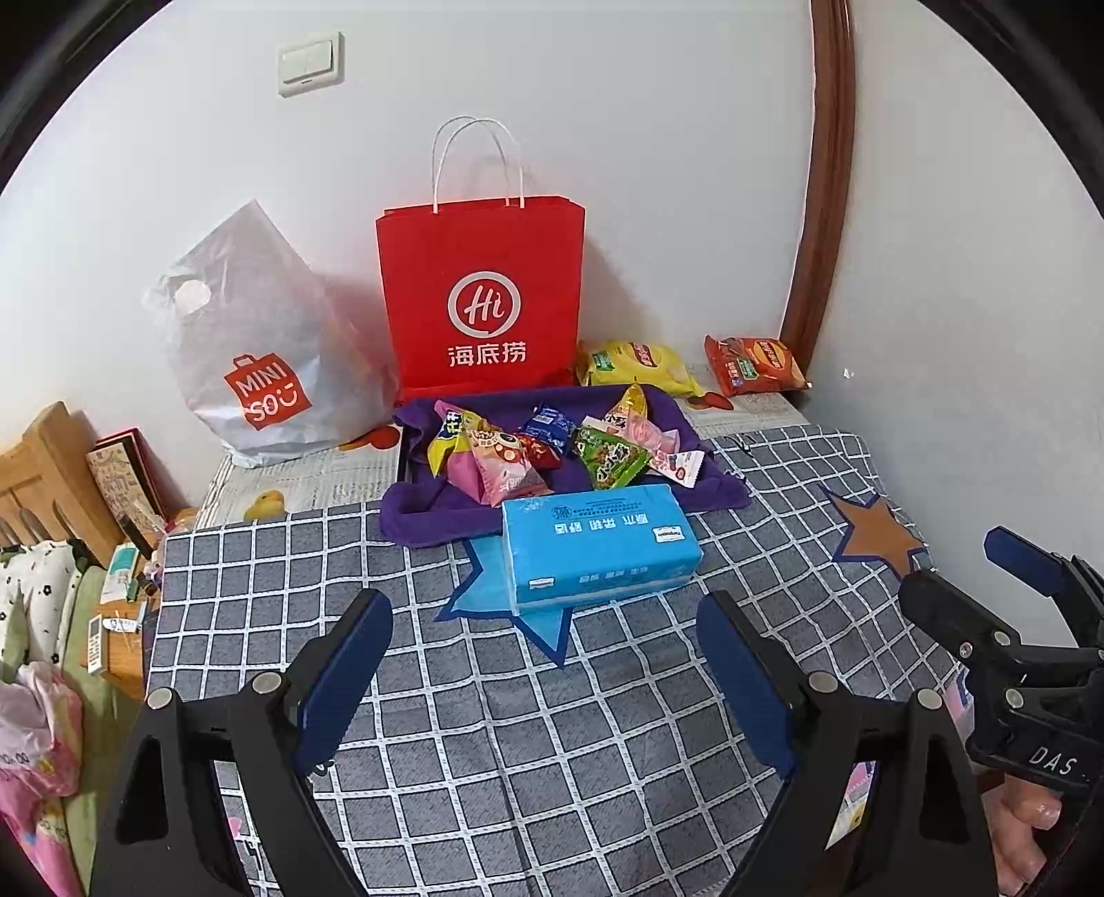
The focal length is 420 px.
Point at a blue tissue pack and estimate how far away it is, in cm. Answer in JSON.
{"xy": [573, 549], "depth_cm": 32.3}
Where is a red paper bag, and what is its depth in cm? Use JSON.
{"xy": [481, 278], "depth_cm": 43.4}
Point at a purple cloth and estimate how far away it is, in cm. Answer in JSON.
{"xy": [415, 502], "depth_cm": 40.2}
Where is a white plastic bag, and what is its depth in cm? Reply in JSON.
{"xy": [259, 353], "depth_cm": 36.9}
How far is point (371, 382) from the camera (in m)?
0.494
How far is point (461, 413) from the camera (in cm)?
42.8
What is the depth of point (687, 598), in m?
0.352
